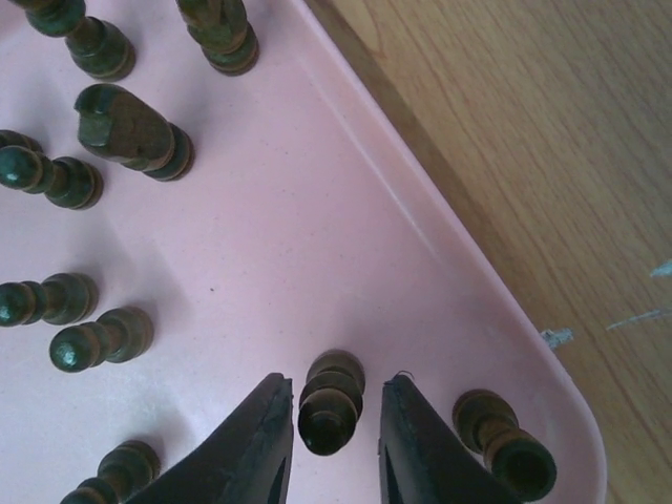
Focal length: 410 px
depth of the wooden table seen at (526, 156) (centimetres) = 12.1
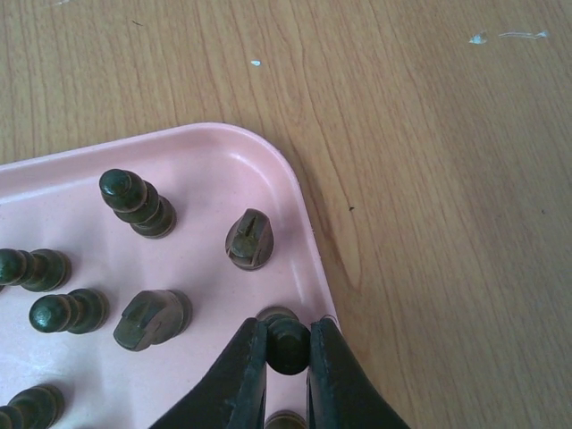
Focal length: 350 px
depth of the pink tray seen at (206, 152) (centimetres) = 14.2
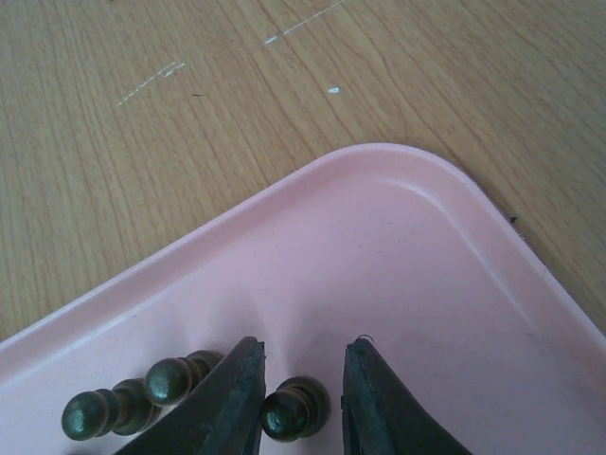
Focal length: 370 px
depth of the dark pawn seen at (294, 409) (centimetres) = 8.5
